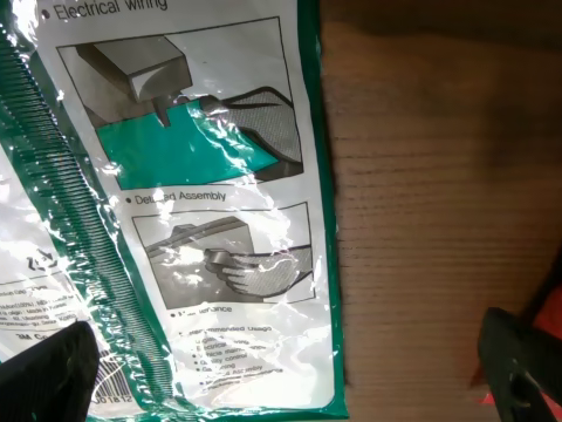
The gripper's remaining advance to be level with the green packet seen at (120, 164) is 2.3 cm.
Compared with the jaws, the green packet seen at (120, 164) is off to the left.
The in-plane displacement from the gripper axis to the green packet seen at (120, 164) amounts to 4.2 cm left and 4.1 cm up.
